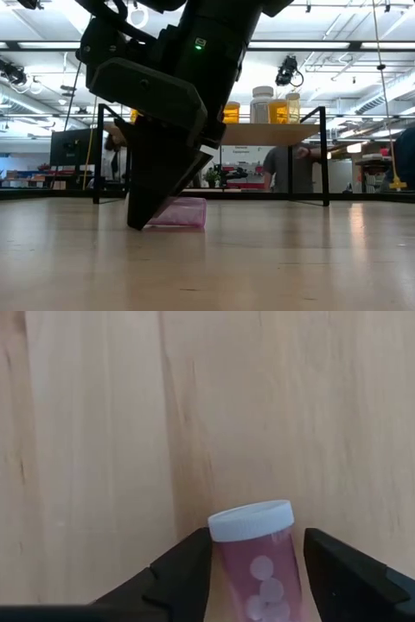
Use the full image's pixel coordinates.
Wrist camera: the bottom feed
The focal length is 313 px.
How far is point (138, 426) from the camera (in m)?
0.110
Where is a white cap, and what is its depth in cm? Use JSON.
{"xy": [253, 521], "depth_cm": 9.5}
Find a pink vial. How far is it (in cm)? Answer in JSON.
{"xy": [258, 585], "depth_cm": 9.8}
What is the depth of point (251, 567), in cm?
9.8
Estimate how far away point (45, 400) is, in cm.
10.8
